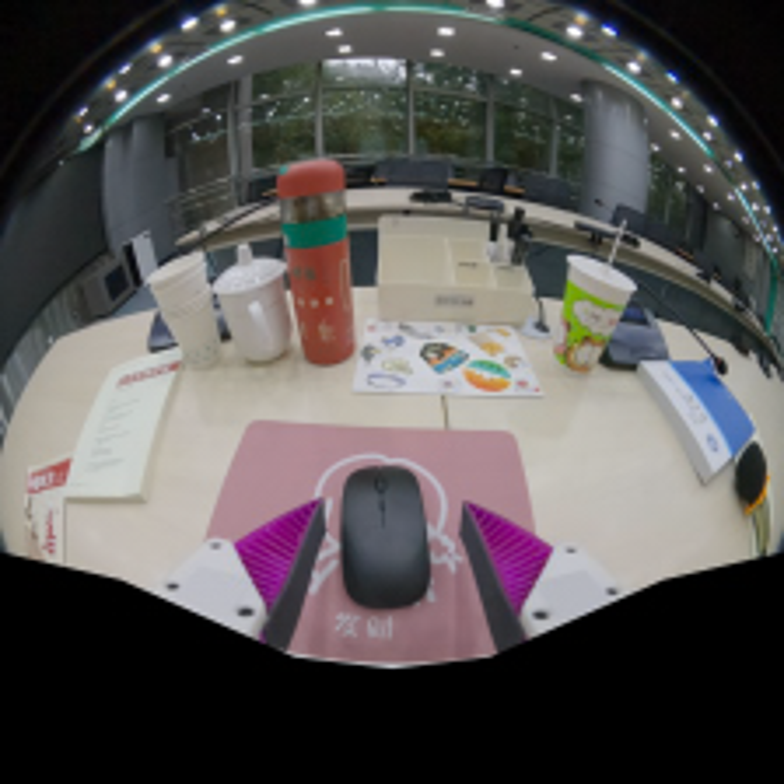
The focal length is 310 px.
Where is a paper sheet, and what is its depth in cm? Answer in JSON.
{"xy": [421, 358], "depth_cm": 35.8}
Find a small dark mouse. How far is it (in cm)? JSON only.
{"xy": [386, 551], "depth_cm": 17.7}
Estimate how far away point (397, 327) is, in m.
0.410
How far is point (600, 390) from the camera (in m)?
0.320
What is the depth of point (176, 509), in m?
0.208
